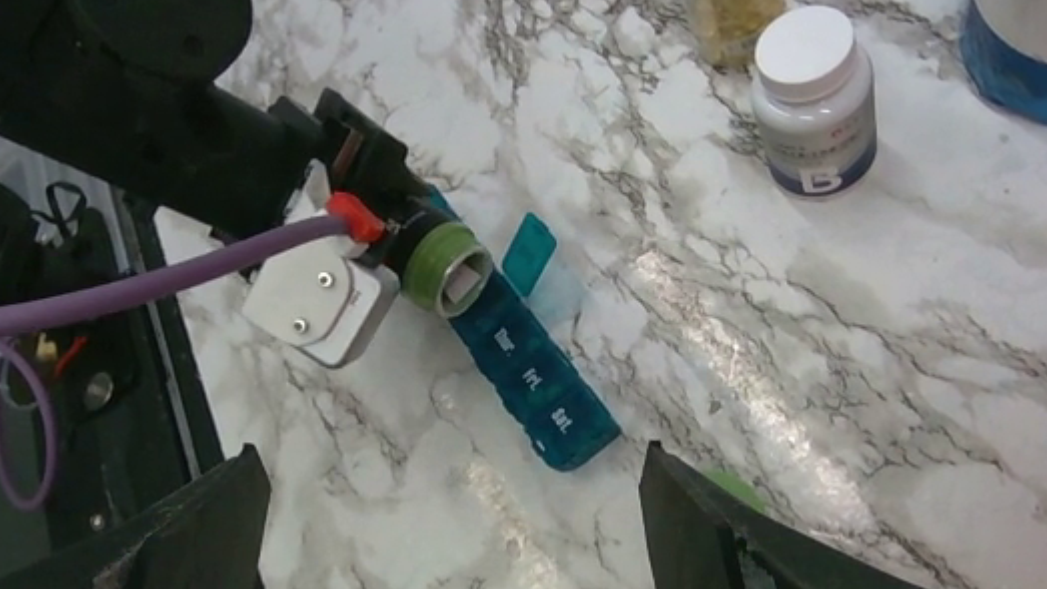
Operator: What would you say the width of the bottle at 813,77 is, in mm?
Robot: 49
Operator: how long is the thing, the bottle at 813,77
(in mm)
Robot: 88
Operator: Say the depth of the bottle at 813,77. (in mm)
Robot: 315
